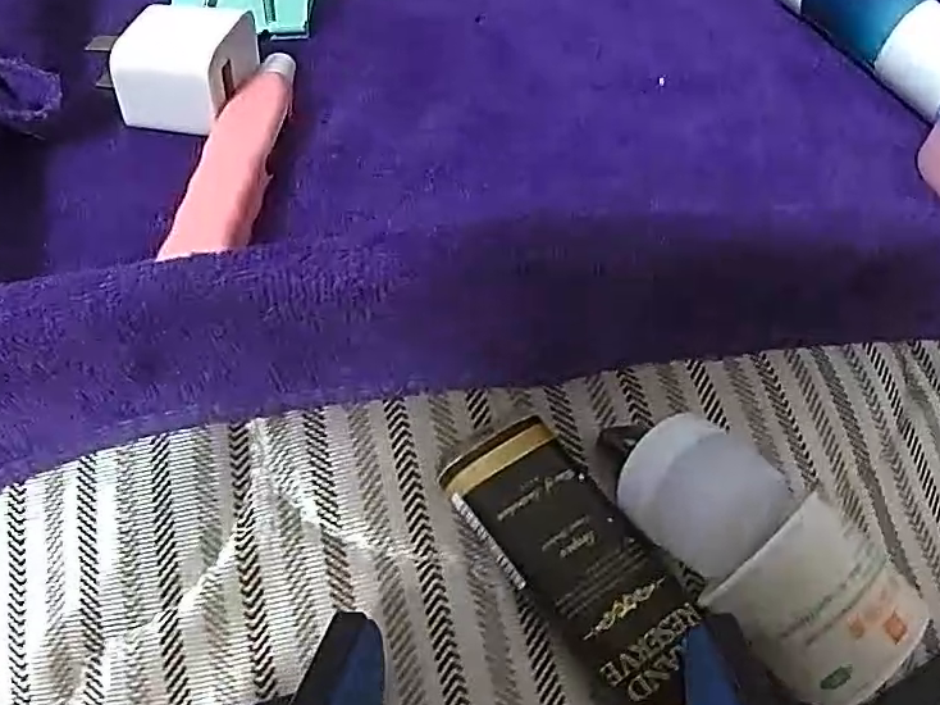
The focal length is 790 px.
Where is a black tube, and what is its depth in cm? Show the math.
Position in the image: (587, 582)
Opposite edges: (553, 625), (654, 548)
Apparent span = √((654 − 553)² + (625 − 548)²) = 127 px
Actual span ≈ 2.1 cm
Distance from the camera = focal length × actual span ÷ apparent span = 790 × 2.1 ÷ 127 = 13.1 cm
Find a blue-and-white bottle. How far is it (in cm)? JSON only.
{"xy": [881, 18], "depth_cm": 20.5}
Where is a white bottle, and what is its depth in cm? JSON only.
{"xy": [779, 556], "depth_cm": 11.8}
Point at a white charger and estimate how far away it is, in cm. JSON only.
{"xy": [183, 69], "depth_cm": 15.1}
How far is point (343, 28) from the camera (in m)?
0.198
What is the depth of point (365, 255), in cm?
12.1
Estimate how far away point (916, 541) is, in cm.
15.3
